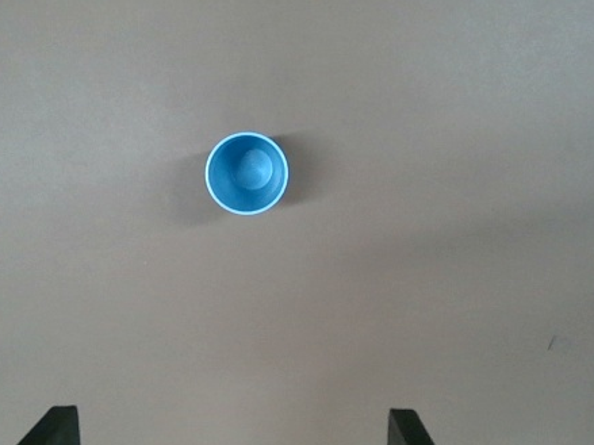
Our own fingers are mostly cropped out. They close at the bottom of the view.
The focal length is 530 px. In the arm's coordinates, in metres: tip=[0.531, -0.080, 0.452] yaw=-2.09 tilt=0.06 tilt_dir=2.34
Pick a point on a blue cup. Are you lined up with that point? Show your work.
Blue cup: pixel (245, 168)
Where the gripper would land: (264, 239)
Gap right in the picture ≈ -0.019 m
Gap up in the picture ≈ 0.084 m
Picture right, in the arm's axes = (cos(yaw), sin(yaw)) = (cos(-2.09), sin(-2.09)) = (-0.496, -0.868)
Picture up, in the arm's axes = (-sin(yaw), cos(yaw)) = (0.868, -0.496)
Move = gap right × picture right + gap up × picture up = -0.019 × (-0.496, -0.868) + 0.084 × (0.868, -0.496) = (0.082, -0.025) m
New position = tip + move = (0.531, -0.080) + (0.082, -0.025) = (0.613, -0.105) m
Length of the move = √(0.082² + (-0.025)²) = 0.086 m
Lined up (within 0.02 m)? 0.086 ≥ 0.02, so no
